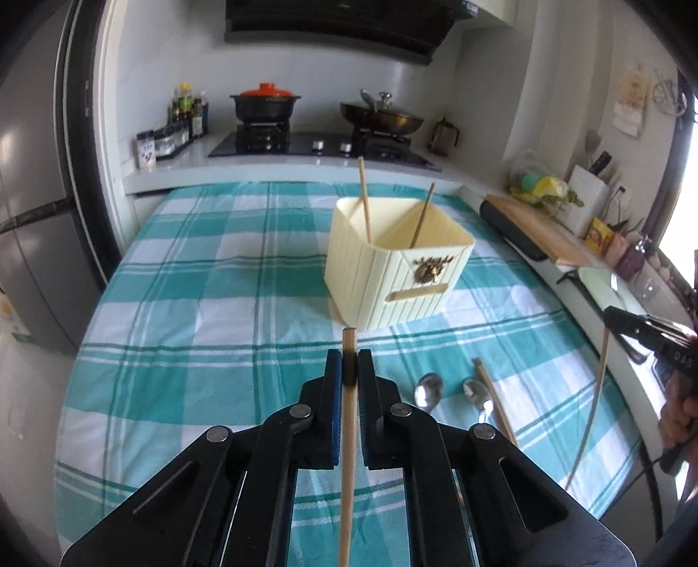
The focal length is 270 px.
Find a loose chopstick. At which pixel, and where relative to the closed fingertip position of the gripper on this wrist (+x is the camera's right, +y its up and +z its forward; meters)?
[495,399], offset (0.186, -0.104, 0.149)

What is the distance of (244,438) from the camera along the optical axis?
0.223ft

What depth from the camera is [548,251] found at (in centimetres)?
47.8

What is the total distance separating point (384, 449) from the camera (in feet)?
0.213

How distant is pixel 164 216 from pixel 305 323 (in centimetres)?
42.1

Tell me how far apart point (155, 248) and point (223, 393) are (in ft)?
1.053

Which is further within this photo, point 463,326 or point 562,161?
point 562,161

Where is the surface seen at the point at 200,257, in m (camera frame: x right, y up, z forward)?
(-0.240, 0.052, 0.393)

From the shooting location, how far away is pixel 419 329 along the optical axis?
0.354 meters

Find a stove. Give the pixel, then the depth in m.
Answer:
(323, 146), 0.798 m

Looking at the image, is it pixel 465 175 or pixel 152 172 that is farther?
pixel 465 175

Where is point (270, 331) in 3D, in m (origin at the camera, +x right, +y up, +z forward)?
(-0.092, -0.052, 0.313)

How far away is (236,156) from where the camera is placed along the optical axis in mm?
646

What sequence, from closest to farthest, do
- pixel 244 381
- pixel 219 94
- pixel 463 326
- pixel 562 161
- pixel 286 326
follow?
pixel 244 381
pixel 286 326
pixel 463 326
pixel 562 161
pixel 219 94

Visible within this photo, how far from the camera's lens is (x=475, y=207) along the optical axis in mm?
719

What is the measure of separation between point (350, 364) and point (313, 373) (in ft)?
0.574

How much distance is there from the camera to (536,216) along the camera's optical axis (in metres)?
0.644

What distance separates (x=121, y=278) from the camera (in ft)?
1.062

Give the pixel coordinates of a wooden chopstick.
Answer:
[348,441]

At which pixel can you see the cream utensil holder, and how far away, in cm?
[395, 271], 27.8 cm

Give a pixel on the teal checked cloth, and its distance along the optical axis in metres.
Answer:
(196, 305), 0.320 metres

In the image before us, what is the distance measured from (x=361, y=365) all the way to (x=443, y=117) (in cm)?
131.1
